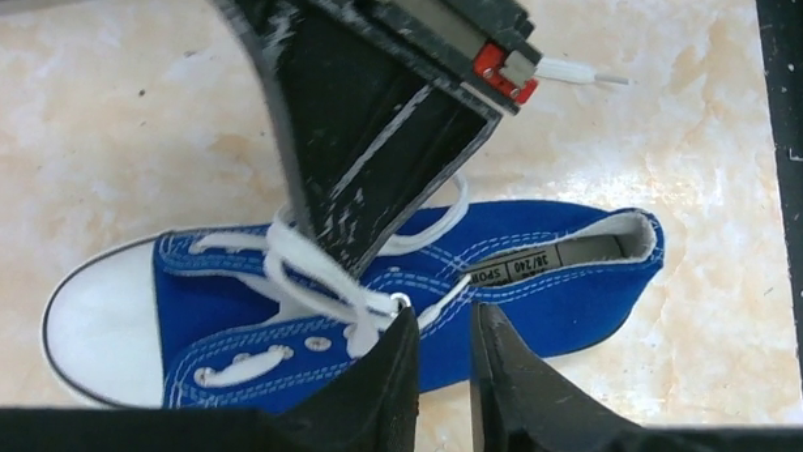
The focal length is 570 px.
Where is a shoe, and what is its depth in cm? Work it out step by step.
Position in the image: (216, 316)
Edge pixels: (49, 358), (662, 243)
Size in the image = √((662 - 49)² + (358 - 243)²) = 624 px
True size ≈ 24.0 cm
Distance = focal length · true size / size in the image = 570 · 24.0 / 624 = 21.9 cm
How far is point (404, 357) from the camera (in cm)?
11.7
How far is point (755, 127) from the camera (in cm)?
29.1
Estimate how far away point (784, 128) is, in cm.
30.7
